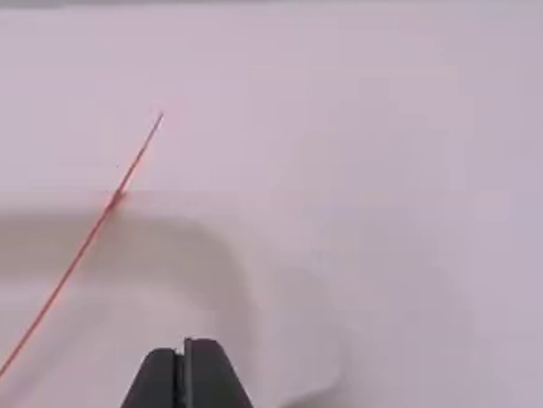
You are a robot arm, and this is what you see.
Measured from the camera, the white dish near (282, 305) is 28.2 cm away.
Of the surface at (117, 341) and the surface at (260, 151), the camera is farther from the surface at (260, 151).
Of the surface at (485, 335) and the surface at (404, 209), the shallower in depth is the surface at (485, 335).
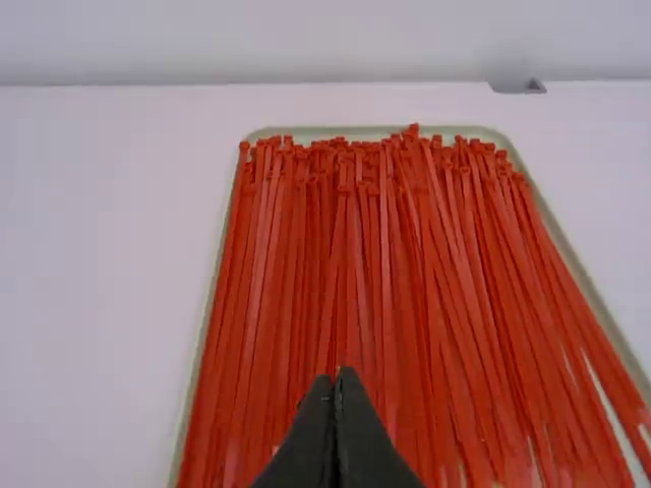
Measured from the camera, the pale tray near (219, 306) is 25.8 cm away.
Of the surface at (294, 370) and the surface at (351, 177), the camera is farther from the surface at (351, 177).
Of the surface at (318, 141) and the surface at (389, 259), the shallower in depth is the surface at (389, 259).
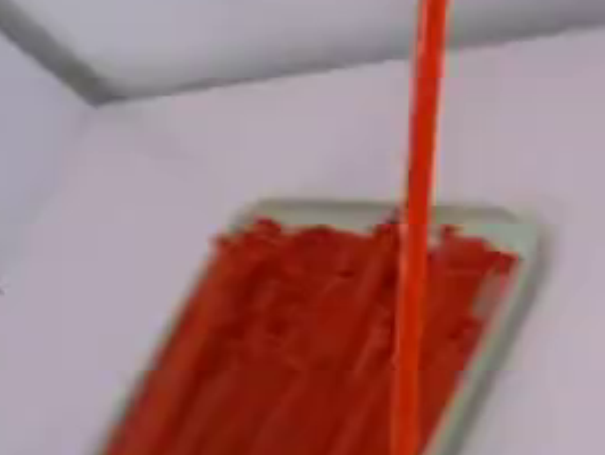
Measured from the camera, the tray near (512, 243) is 42.1 cm away.
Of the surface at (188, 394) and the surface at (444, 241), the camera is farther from the surface at (188, 394).
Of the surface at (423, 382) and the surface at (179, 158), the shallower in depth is the surface at (423, 382).
